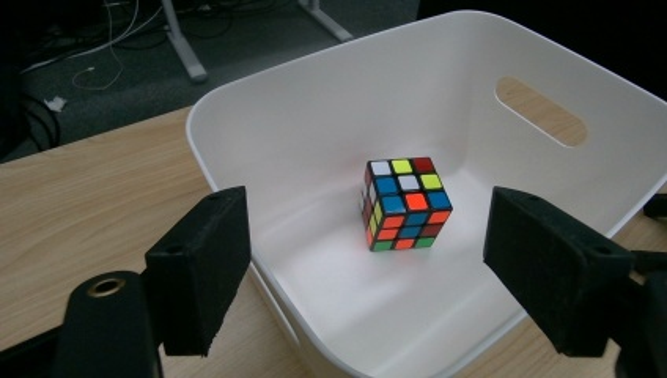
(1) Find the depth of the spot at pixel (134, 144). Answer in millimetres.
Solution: 363 mm
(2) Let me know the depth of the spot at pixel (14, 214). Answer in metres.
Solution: 0.302 m
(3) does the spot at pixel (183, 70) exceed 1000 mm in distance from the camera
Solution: yes
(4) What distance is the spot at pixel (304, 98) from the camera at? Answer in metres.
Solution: 0.239 m
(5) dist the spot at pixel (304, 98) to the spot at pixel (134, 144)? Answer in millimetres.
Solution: 229 mm
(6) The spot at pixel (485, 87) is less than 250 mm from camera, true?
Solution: no
